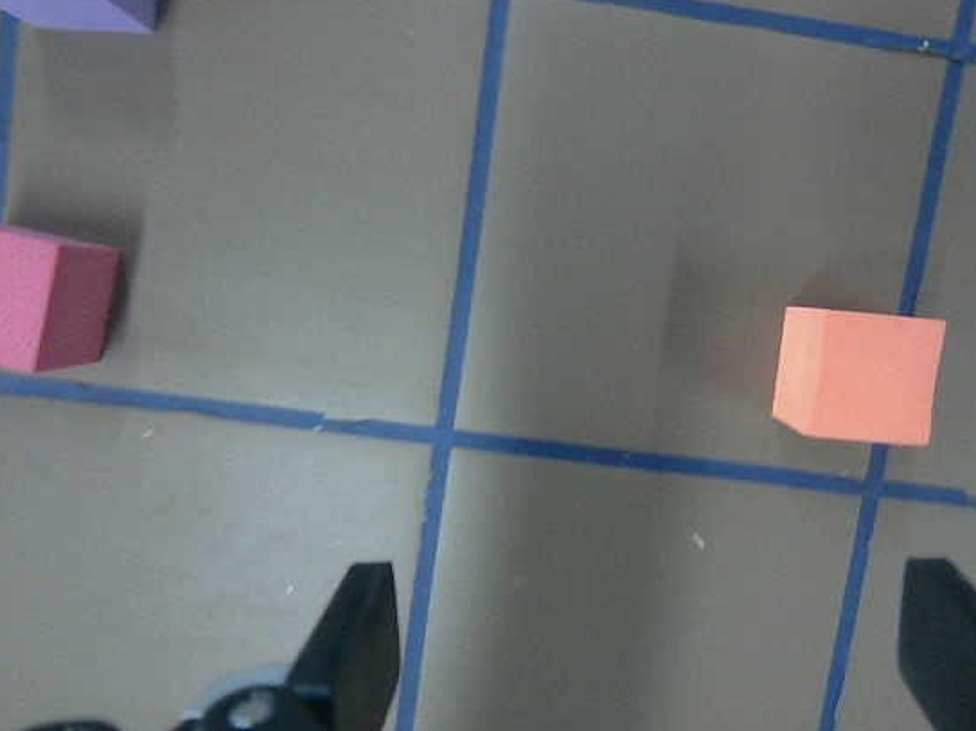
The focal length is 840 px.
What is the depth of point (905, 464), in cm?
47.4
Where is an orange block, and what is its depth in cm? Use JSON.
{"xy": [856, 370], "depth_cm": 40.5}
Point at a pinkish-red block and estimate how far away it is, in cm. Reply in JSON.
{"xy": [54, 281], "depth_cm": 37.8}
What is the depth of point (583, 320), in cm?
45.1
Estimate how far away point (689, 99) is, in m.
0.44
